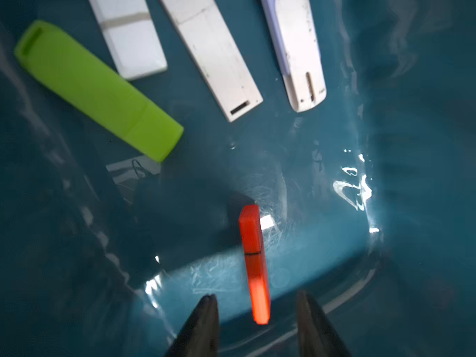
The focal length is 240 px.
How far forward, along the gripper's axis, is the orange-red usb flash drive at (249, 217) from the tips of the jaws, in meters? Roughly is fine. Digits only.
0.02
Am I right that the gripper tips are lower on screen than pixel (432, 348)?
no
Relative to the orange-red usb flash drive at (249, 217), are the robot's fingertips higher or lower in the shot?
lower
